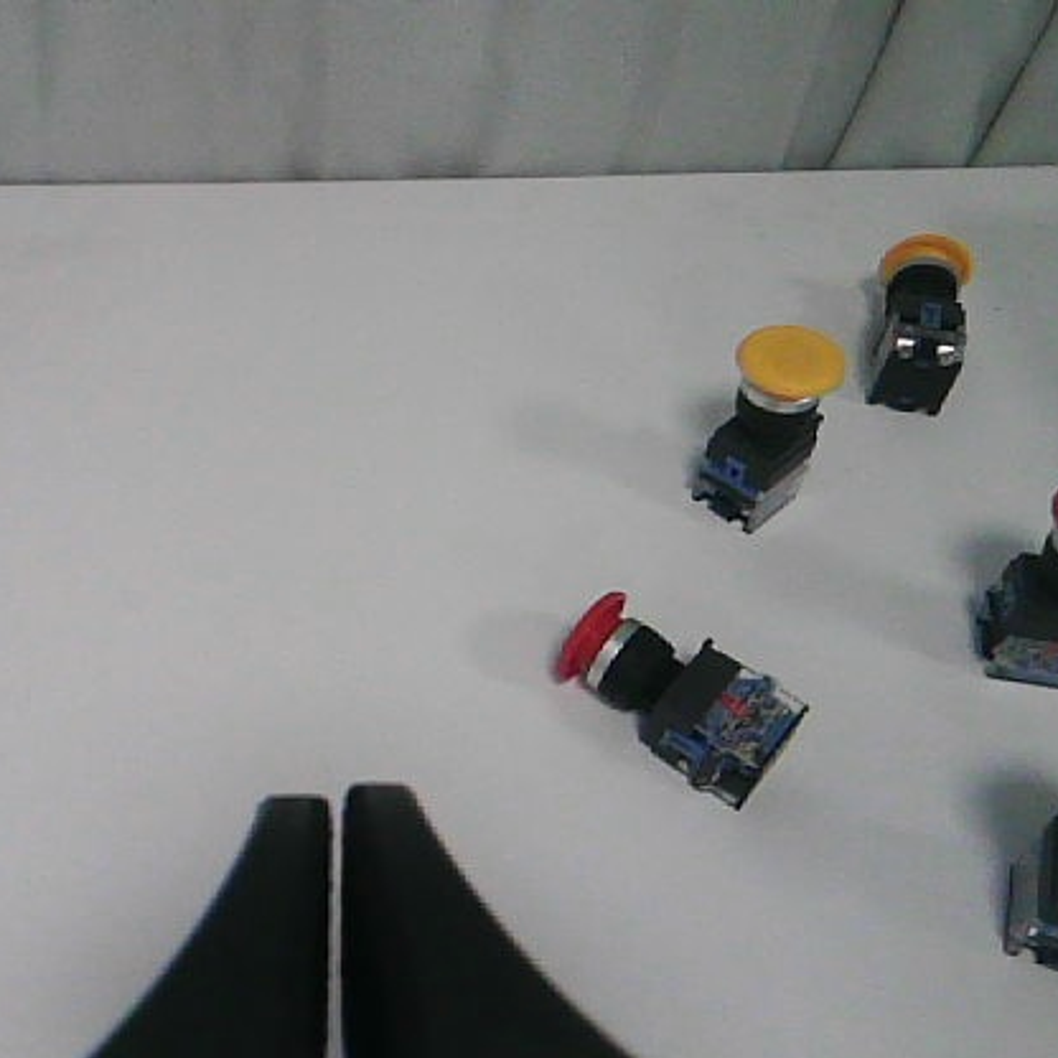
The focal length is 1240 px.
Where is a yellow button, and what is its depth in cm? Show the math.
Position in the image: (794, 362)
Opposite edges: (738, 363), (843, 363)
Size in the image = 843 − 738 = 105 px
Real size ≈ 3.8 cm
Depth = focal length × real size ÷ size in the image = 1240 × 3.8 ÷ 105 = 44.9 cm
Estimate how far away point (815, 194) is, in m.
0.656
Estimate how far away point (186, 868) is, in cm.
40.7
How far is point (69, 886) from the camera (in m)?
0.402
